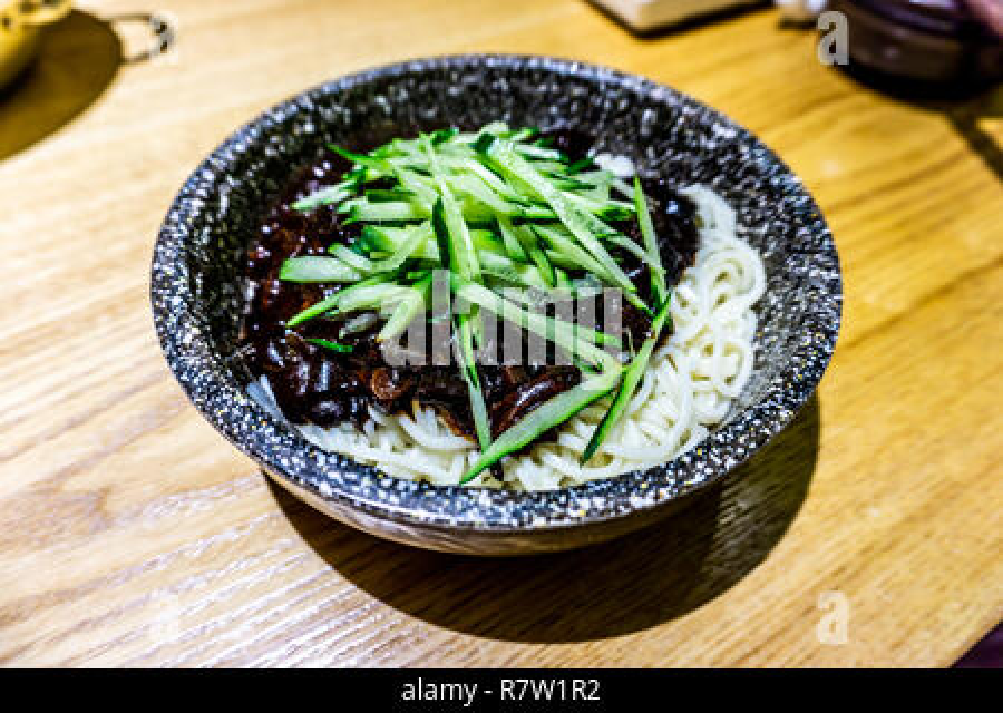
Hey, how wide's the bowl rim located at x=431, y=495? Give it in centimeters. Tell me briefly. Looks like 17.5 cm.
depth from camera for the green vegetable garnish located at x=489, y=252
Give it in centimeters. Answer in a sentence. It's 34.0 cm away.
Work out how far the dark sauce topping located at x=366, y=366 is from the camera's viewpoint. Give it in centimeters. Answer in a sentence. The camera is 33.2 cm from the dark sauce topping located at x=366, y=366.
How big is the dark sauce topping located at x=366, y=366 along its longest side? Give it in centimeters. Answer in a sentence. It's about 14.0 cm long.
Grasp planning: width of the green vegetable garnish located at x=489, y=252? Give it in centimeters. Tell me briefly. Best guess: 11.2 cm.
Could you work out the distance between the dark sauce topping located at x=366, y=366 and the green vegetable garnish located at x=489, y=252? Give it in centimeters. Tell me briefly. Best guess: 5.2 cm.
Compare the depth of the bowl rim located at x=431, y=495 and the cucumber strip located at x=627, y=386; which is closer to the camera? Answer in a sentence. The bowl rim is closer.
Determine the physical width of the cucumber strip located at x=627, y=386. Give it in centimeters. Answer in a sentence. I'd estimate 0.5 cm.
